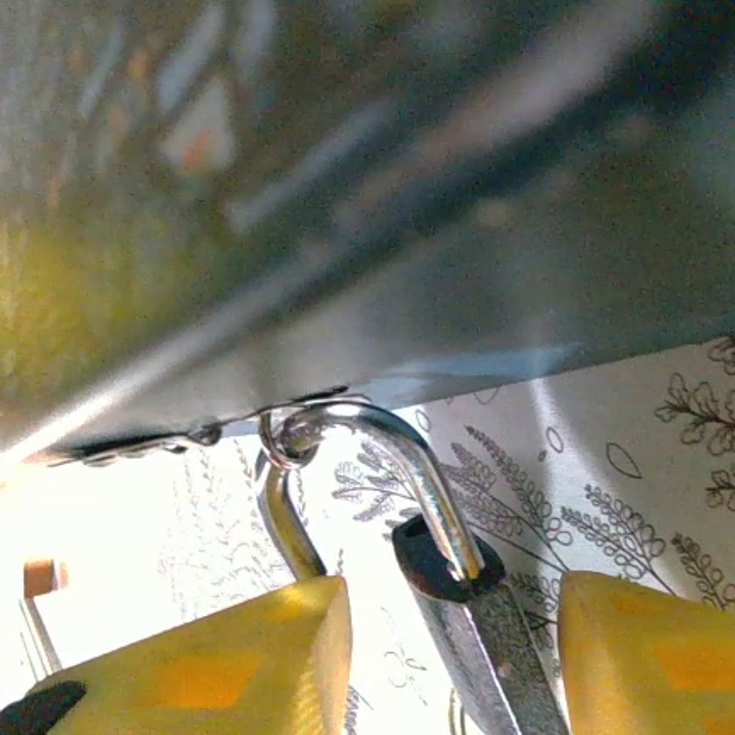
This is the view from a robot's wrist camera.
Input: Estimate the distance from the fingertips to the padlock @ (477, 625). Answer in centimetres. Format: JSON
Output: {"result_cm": 0.9}
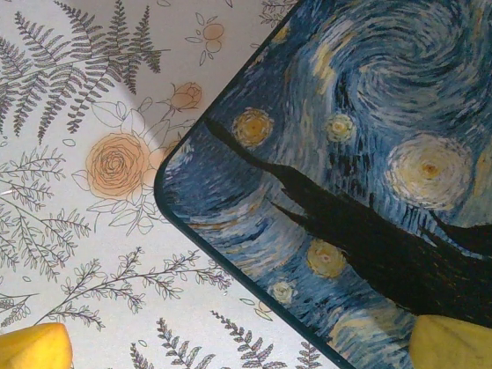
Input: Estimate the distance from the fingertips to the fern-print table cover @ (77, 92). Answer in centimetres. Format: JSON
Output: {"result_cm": 19.3}
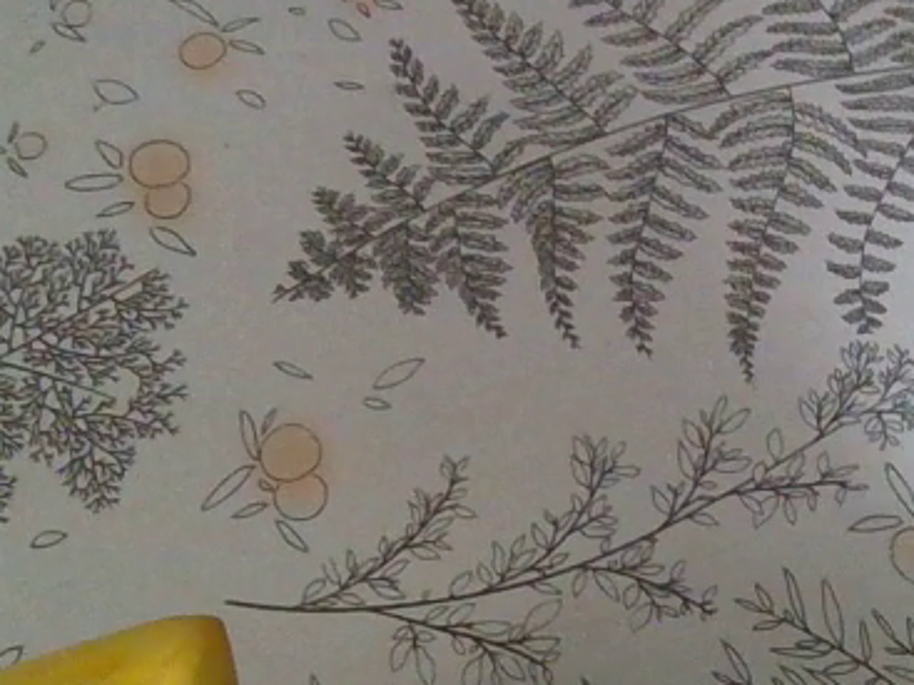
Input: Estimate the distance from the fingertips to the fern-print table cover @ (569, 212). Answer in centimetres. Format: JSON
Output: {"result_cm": 9.6}
